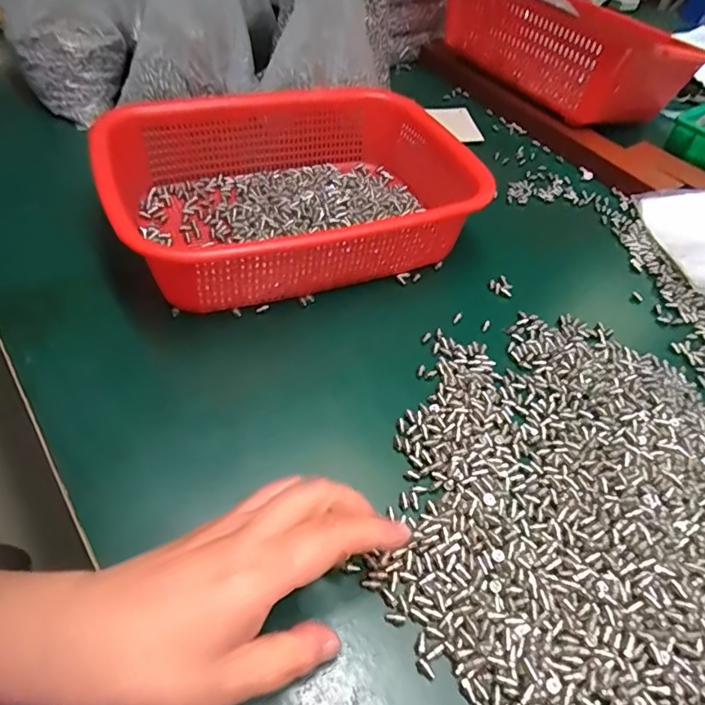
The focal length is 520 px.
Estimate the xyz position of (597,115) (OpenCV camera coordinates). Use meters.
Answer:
(0.275, -0.265, 0.581)

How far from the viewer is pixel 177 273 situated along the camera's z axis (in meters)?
0.34

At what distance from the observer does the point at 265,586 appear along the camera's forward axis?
0.21m

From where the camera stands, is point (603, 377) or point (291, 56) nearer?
point (603, 377)

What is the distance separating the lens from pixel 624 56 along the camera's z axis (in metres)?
0.53

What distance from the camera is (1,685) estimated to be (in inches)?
7.86

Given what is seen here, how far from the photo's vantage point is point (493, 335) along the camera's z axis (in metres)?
0.40

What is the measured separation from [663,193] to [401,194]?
0.26 m

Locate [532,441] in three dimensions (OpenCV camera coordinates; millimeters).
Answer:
(117, 58, 336)

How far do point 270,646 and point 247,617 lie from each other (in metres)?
0.03

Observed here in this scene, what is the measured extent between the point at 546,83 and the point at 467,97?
10.6 cm

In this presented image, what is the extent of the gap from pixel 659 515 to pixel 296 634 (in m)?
0.21

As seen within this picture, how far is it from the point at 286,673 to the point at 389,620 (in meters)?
0.06

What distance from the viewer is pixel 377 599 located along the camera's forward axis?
26.6cm

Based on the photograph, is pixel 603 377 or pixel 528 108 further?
pixel 528 108

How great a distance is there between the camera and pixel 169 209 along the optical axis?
452mm

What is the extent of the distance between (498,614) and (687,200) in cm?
44.7

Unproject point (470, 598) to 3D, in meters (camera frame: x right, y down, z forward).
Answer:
(0.060, 0.125, 0.264)

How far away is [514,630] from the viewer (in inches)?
9.95

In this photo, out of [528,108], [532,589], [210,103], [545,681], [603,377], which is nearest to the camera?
[545,681]

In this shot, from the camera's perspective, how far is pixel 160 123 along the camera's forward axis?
43.7 centimetres

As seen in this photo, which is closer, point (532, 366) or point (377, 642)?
point (377, 642)

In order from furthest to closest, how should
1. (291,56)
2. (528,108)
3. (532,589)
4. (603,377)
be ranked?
(528,108) > (291,56) > (603,377) > (532,589)
